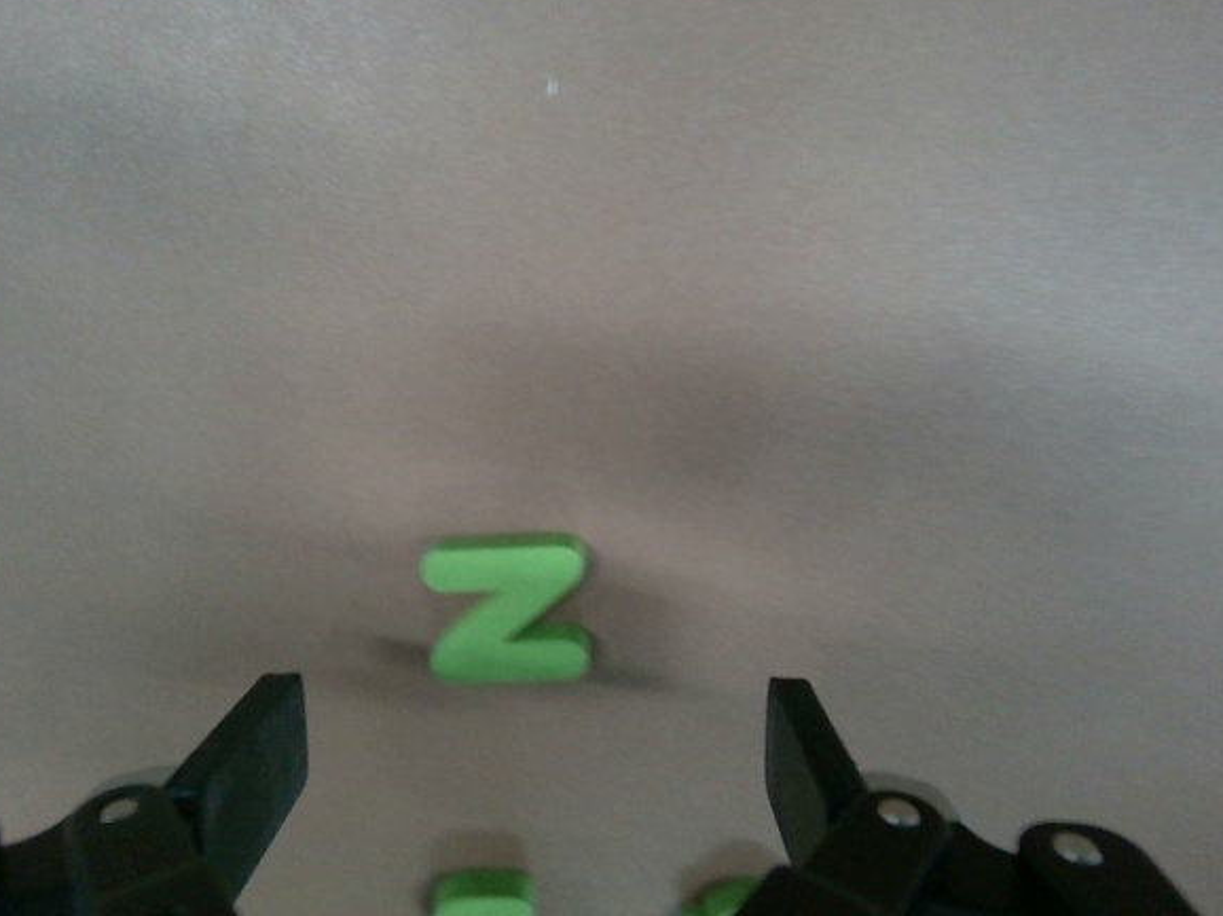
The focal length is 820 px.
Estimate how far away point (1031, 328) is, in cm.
16.1
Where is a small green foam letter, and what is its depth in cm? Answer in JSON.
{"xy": [502, 642], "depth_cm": 16.7}
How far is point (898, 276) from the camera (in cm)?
15.9
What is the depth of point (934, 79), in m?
0.15
